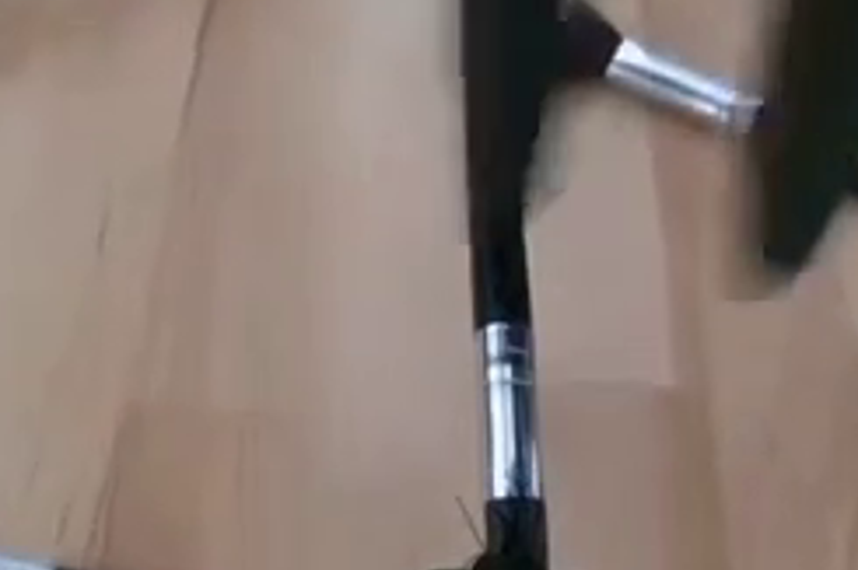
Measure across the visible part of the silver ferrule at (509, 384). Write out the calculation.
Physical size: about 1.8 cm
Edges: (506, 322), (515, 497)
Size in pixels = sqrt((515 - 506)^2 + (497 - 322)^2) = 175 px
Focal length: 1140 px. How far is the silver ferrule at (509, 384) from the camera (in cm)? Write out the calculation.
Distance = focal length * physical size / size in pixels = 1140 * 1.8 / 175 = 11.7 cm
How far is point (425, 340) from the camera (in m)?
0.282
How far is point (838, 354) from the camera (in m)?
0.299
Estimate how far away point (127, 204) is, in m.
0.293
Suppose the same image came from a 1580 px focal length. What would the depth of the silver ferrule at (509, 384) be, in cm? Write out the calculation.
Distance = focal length * physical size / size in pixels = 1580 * 1.8 / 175 = 16.3 cm
